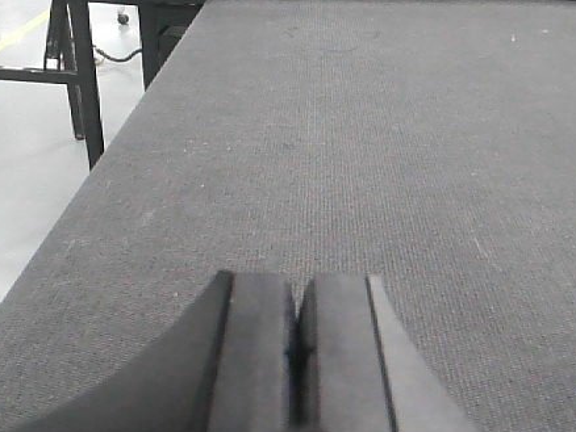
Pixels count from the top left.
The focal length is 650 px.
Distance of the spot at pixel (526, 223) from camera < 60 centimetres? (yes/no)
Yes
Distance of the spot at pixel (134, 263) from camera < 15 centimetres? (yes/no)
No
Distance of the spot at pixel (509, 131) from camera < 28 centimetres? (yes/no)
No
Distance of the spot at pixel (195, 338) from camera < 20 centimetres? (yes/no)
Yes
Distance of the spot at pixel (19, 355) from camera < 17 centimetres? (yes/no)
No
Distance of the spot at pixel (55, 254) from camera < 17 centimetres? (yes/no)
No
